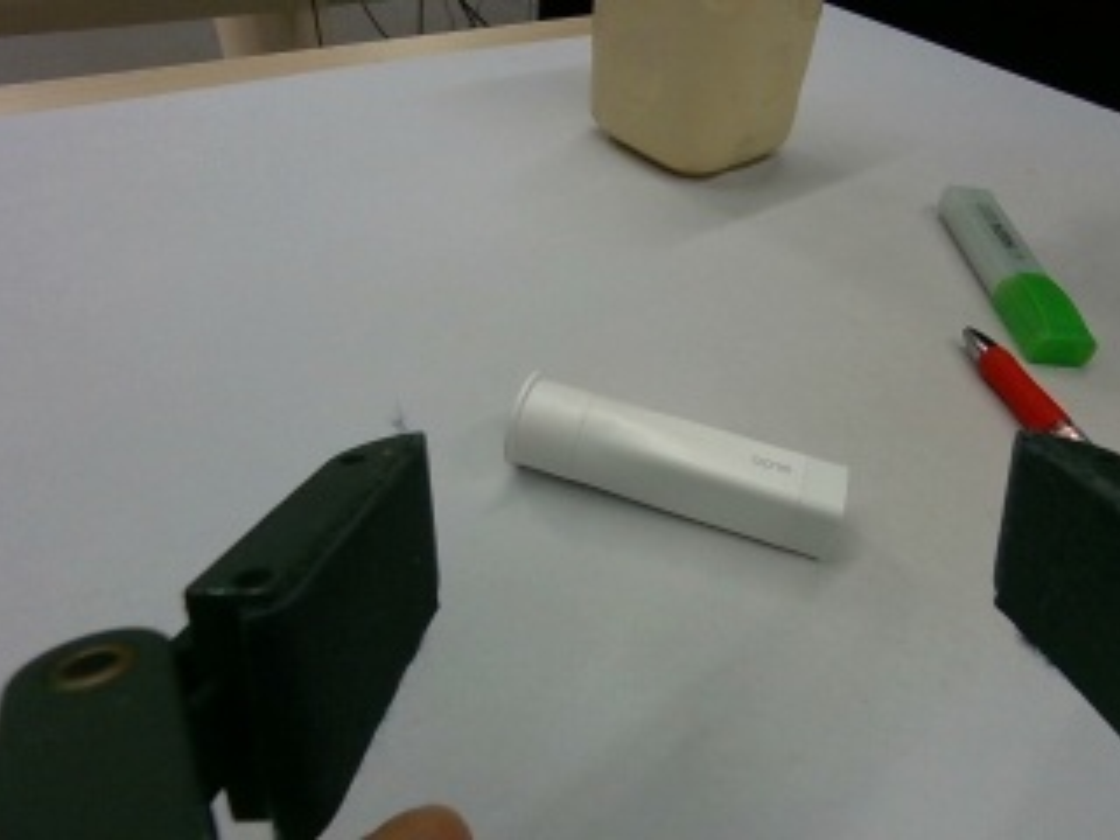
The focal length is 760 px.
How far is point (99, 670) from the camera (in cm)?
5.9
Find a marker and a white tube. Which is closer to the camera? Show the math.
Marker: at (1037, 309), depth ≈ 28.2 cm
White tube: at (687, 467), depth ≈ 19.5 cm
Compare the depths: 19.5 < 28.2
Answer: white tube
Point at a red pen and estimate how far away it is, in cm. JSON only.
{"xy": [1030, 404], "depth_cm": 24.8}
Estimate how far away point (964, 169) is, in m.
0.41
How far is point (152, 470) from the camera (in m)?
0.20
